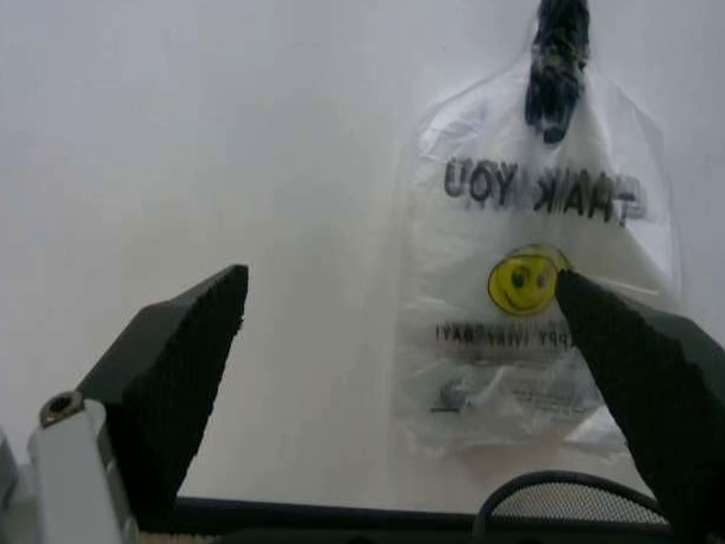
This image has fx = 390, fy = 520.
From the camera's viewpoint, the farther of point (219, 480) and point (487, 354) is point (219, 480).
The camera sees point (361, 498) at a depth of 23.1 in.
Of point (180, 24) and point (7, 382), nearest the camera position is point (180, 24).
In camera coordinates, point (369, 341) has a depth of 20.9 in.
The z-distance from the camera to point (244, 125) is 18.5 in.
